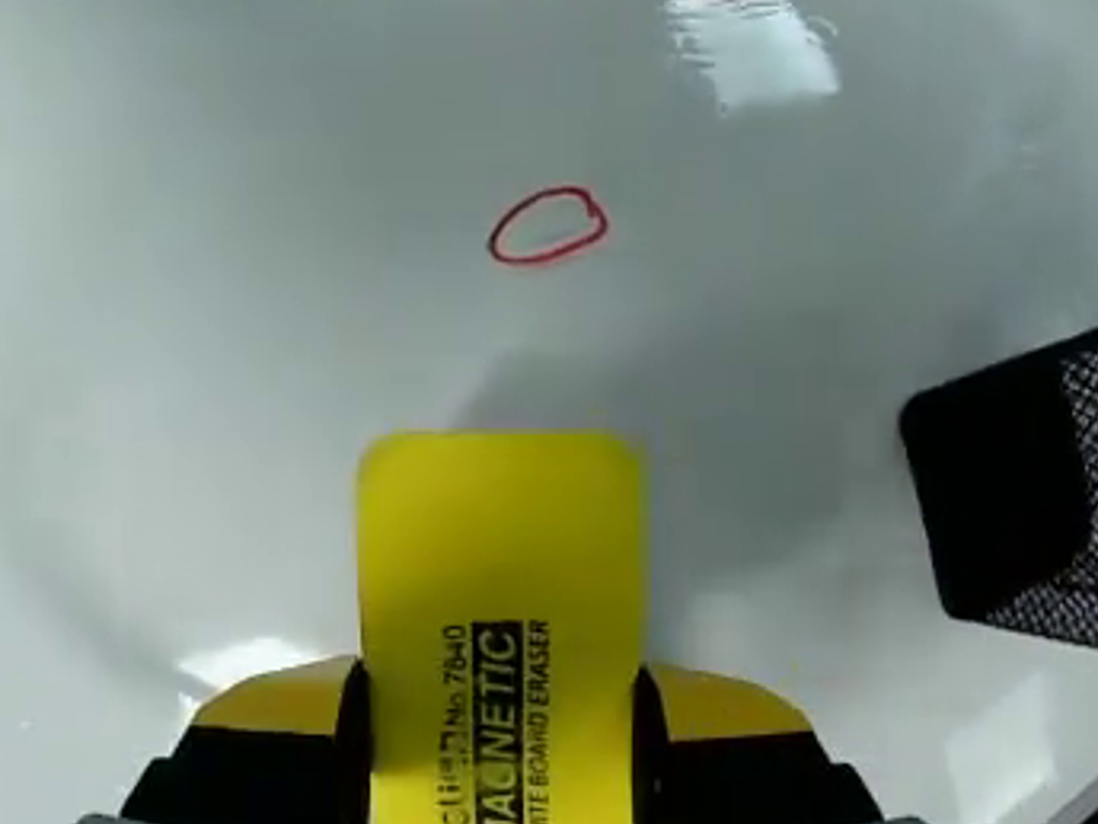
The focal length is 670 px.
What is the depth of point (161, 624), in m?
0.164
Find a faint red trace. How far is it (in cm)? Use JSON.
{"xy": [595, 212], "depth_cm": 18.4}
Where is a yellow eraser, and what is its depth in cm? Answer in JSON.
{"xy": [502, 602], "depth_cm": 10.0}
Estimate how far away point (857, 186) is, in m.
0.186
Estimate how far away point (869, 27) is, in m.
0.199
